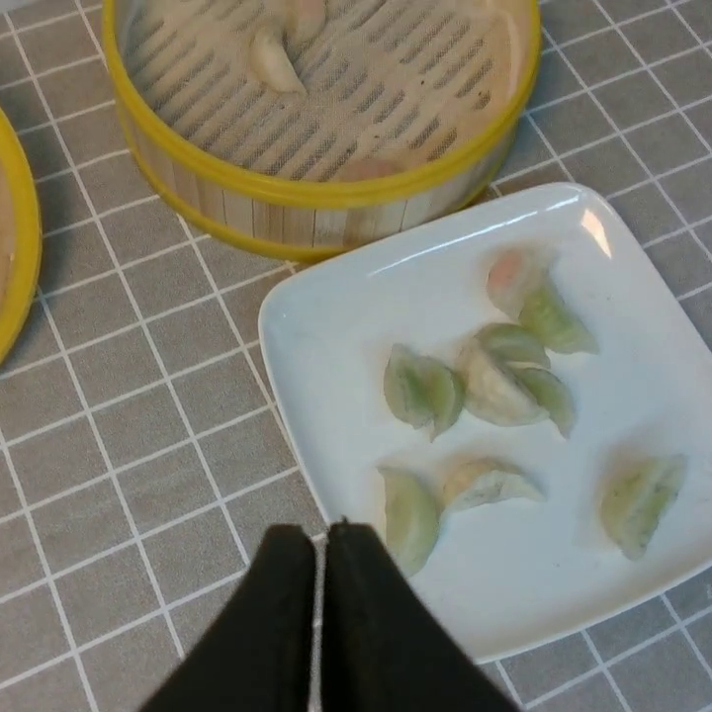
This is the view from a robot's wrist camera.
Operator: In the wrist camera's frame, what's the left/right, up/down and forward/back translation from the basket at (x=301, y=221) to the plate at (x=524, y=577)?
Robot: Right by 11.4 centimeters / down by 18.9 centimeters / back by 3.9 centimeters
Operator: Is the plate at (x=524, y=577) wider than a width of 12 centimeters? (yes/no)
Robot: Yes
